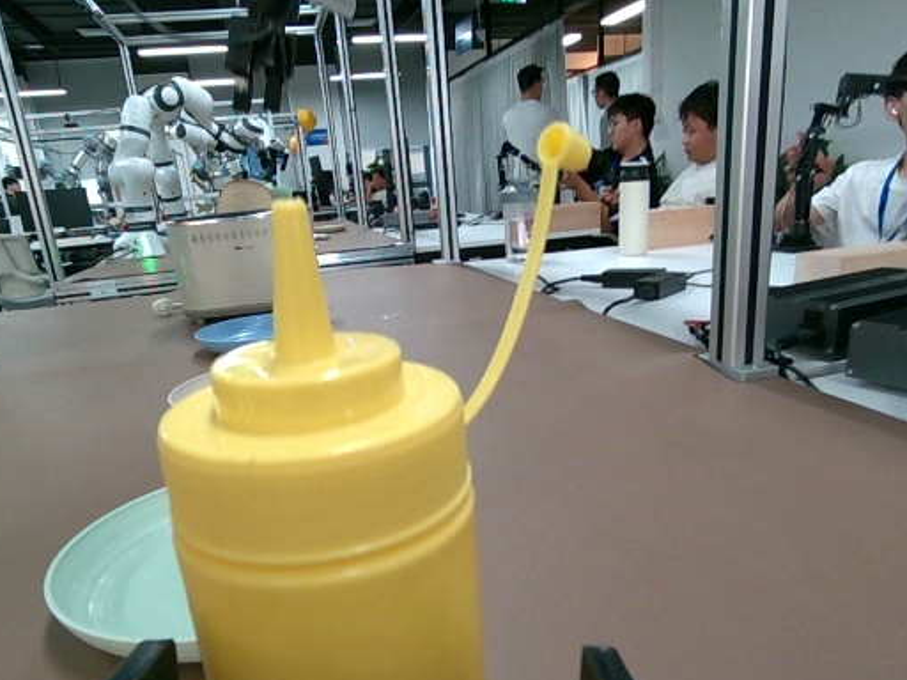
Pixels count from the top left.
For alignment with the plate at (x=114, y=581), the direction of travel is left.
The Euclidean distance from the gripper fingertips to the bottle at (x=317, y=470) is 71 mm.
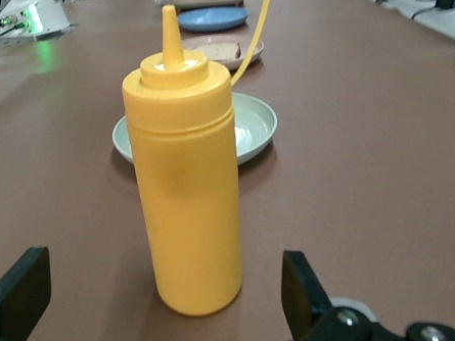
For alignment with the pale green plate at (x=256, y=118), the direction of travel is right.
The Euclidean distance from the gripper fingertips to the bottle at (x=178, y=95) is 77 mm.
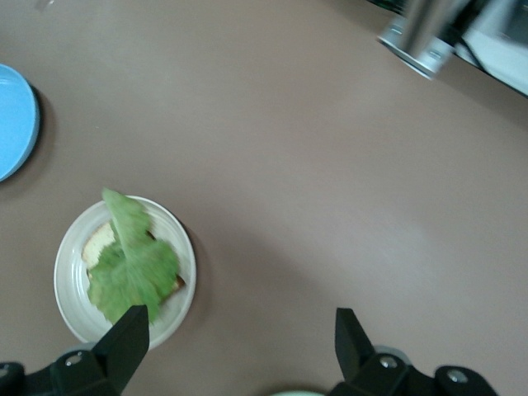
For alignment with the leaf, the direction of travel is left.
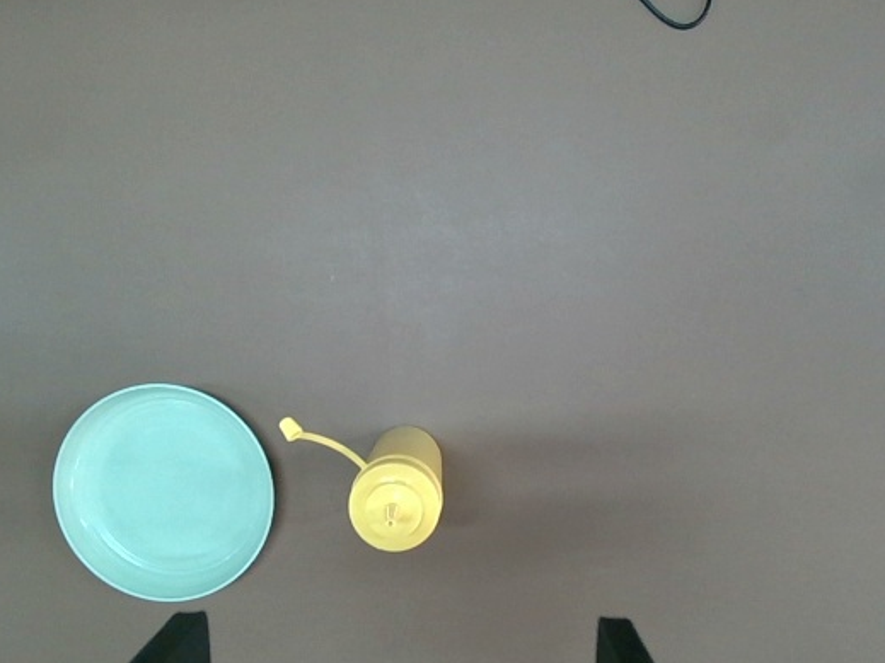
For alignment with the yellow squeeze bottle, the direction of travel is left.
